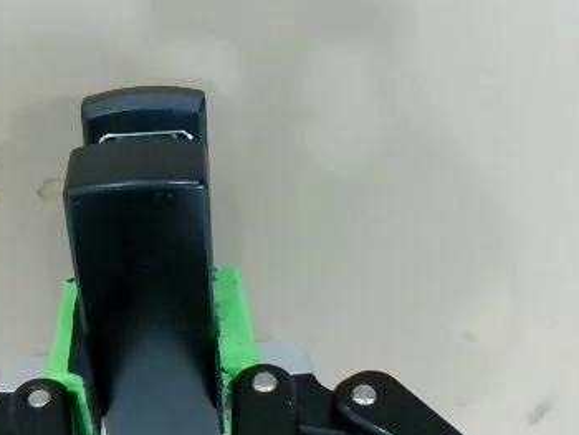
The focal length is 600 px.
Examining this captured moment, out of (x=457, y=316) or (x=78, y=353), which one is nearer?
(x=78, y=353)

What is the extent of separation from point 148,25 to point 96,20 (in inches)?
0.62

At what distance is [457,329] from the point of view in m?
0.226

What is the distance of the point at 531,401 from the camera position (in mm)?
248

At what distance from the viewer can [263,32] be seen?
0.177m

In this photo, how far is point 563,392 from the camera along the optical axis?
250mm

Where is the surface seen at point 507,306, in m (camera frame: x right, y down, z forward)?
(0.086, 0.036, 0.226)

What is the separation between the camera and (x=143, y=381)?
127 millimetres

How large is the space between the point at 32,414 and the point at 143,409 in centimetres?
3.9

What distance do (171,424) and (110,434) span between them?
0.050ft

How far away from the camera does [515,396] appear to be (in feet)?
0.803

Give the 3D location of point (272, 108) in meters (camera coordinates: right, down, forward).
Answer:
(-0.005, -0.034, 0.186)

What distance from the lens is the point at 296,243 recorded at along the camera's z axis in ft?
0.665

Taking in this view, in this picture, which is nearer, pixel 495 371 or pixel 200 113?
pixel 200 113

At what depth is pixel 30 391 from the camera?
0.327 ft

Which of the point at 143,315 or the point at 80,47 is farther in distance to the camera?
the point at 80,47

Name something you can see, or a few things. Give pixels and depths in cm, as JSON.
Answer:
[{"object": "black stapler", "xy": [141, 258], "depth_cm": 11.5}]

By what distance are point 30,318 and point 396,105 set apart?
0.146 meters
